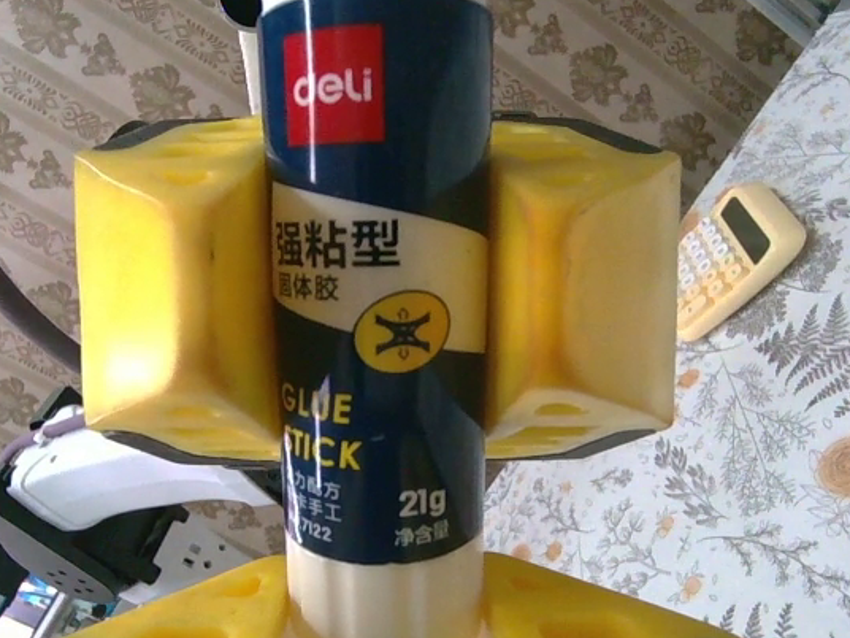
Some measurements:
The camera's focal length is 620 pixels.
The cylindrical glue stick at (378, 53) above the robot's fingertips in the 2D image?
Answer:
Yes.
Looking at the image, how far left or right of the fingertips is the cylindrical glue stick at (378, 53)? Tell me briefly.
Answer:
Probably 0.1 centimeters left.
